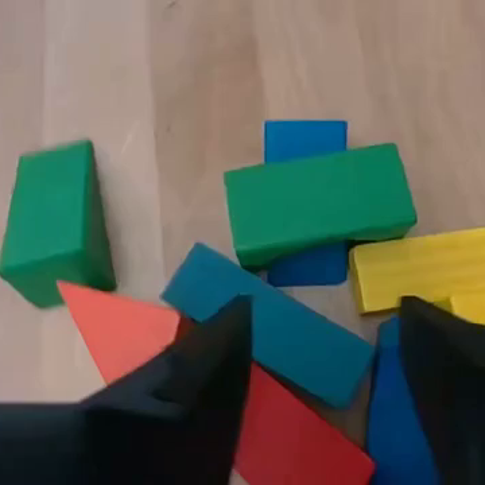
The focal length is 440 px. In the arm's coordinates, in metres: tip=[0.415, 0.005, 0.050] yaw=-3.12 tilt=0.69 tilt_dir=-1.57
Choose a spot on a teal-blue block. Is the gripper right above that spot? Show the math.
Teal-blue block: pixel (271, 328)
Where the gripper would land: (316, 342)
Offset right in the image ≈ -0.015 m
Offset up in the image ≈ 0.004 m
Image right, in the arm's axes = (cos(yaw), sin(yaw)) = (cos(-3.12), sin(-3.12)) = (-1.000, -0.022)
Image up, in the arm's axes = (-sin(yaw), cos(yaw)) = (0.022, -1.000)
Move = offset right × image right + offset up × image up = -0.015 × (-1.000, -0.022) + 0.004 × (0.022, -1.000) = (0.015, -0.004) m
Goal = tip + move = (0.415, 0.005) + (0.015, -0.004) = (0.430, 0.001) m
Length of the move = √(0.015² + (-0.004)²) = 0.016 m
Lined up (within 0.02 m)? 0.016 < 0.02, so yes
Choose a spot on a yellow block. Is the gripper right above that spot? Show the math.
Yellow block: pixel (458, 263)
Where the gripper would land: (316, 342)
Offset right in the image ≈ 0.050 m
Offset up in the image ≈ 0.026 m
Image right, in the arm's axes = (cos(yaw), sin(yaw)) = (cos(-3.12), sin(-3.12)) = (-1.000, -0.022)
Image up, in the arm's axes = (-sin(yaw), cos(yaw)) = (0.022, -1.000)
Move = offset right × image right + offset up × image up = 0.050 × (-1.000, -0.022) + 0.026 × (0.022, -1.000) = (-0.049, -0.027) m
Goal = tip + move = (0.415, 0.005) + (-0.049, -0.027) = (0.366, -0.022) m
Length of the move = √((-0.049)² + (-0.027)²) = 0.056 m
Lined up (within 0.02 m)? 0.056 ≥ 0.02, so no
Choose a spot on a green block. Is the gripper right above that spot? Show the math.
Green block: pixel (319, 202)
Where the gripper would land: (316, 342)
Offset right in the image ≈ 0.001 m
Offset up in the image ≈ 0.042 m
Image right, in the arm's axes = (cos(yaw), sin(yaw)) = (cos(-3.12), sin(-3.12)) = (-1.000, -0.022)
Image up, in the arm's axes = (-sin(yaw), cos(yaw)) = (0.022, -1.000)
Move = offset right × image right + offset up × image up = 0.001 × (-1.000, -0.022) + 0.042 × (0.022, -1.000) = (0.000, -0.042) m
Goal = tip + move = (0.415, 0.005) + (0.000, -0.042) = (0.415, -0.037) m
Length of the move = √(0.000² + (-0.042)²) = 0.042 m
Lined up (within 0.02 m)? 0.042 ≥ 0.02, so no
